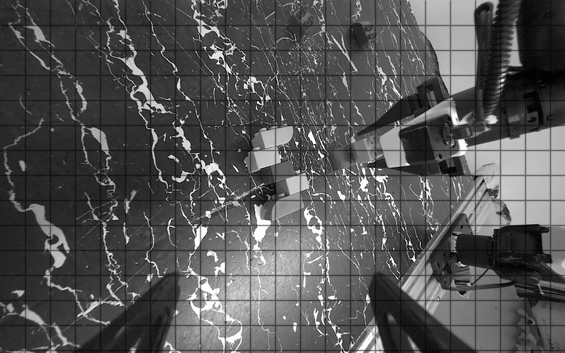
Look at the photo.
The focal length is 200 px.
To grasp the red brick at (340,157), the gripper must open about 3.5 centimeters.
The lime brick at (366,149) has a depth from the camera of 27.6 centimeters.
